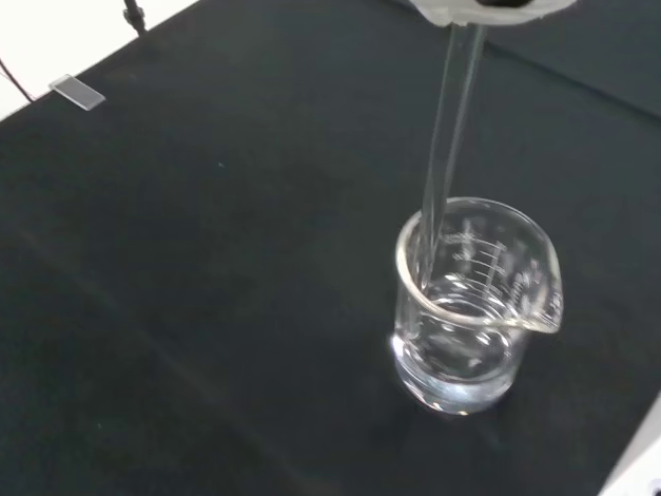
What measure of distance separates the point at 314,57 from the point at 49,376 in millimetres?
310

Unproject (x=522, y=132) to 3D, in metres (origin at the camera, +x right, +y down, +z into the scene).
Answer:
(0.136, -0.082, 0.459)

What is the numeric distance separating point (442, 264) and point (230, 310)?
0.13 meters

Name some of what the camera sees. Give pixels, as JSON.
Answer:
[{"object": "small clear glass beaker", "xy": [474, 307]}, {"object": "thin glass rod", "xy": [448, 148]}]

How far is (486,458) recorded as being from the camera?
1.049 feet

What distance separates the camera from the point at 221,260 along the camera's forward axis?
39.7cm

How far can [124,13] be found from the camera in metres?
1.10

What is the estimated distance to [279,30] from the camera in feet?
1.77

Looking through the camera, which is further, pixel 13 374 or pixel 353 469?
pixel 13 374

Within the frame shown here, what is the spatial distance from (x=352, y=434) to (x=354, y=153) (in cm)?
20.2

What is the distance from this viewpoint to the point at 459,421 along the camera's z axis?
331 millimetres

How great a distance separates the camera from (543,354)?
35.3 centimetres

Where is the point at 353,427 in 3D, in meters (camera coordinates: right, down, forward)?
(0.012, 0.092, 0.331)

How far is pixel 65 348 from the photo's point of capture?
0.36 m

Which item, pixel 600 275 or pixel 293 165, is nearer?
pixel 600 275

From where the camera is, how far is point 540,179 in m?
0.43

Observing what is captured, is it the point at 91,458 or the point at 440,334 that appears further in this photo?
the point at 91,458

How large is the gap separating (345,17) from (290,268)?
26.3cm
